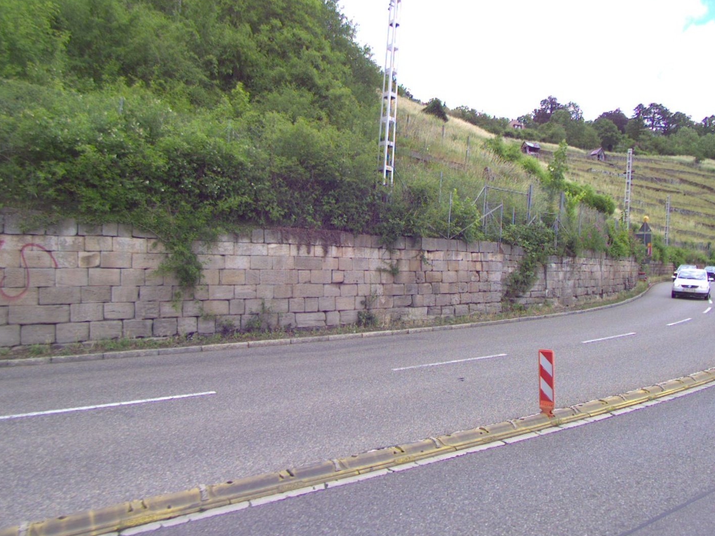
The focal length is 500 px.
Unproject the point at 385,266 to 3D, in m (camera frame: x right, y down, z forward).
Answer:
(0.70, -0.04, 12.71)

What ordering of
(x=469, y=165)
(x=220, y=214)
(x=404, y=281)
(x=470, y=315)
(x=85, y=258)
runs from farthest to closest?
(x=469, y=165)
(x=470, y=315)
(x=404, y=281)
(x=220, y=214)
(x=85, y=258)

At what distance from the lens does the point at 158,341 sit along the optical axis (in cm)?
919

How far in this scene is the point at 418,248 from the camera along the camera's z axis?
44.2ft

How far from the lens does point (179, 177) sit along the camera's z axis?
32.3ft

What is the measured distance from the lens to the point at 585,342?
35.6ft

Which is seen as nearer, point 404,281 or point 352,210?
point 352,210

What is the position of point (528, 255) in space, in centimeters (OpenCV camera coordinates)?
(604, -42, 1788)

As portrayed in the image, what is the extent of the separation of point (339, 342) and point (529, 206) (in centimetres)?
1304

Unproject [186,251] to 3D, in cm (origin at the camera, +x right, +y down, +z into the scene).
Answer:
(-329, -31, 953)

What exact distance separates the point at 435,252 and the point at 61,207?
9.09m

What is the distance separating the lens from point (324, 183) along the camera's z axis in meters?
12.1

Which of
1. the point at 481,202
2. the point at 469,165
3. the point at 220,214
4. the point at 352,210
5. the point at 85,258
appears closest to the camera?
the point at 85,258

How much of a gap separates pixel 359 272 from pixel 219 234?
3.66 meters

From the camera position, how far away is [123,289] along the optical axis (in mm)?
9130

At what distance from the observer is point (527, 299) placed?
55.8 ft

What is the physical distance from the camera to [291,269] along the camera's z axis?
435 inches

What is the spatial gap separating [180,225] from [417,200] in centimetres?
625

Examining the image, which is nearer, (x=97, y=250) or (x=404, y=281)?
(x=97, y=250)

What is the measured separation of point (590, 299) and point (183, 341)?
16.8 m

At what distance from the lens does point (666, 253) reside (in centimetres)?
5345

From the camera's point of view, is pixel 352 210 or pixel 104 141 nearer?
pixel 104 141

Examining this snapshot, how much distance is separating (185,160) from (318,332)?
438 cm
